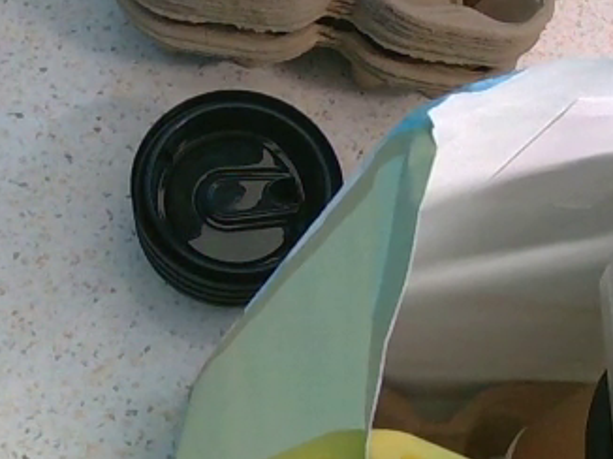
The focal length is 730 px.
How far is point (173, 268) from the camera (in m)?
0.30
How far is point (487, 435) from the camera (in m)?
0.30
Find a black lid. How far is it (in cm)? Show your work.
Pixel: (234, 174)
Opposite edges: (156, 269), (289, 106)
Apparent size = sqrt((289 - 156)^2 + (269 - 106)^2) = 210 px
True size ≈ 9.2 cm
Distance from the camera = focal length * true size / apparent size = 730 * 9.2 / 210 = 32.0 cm
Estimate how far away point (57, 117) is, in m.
0.36
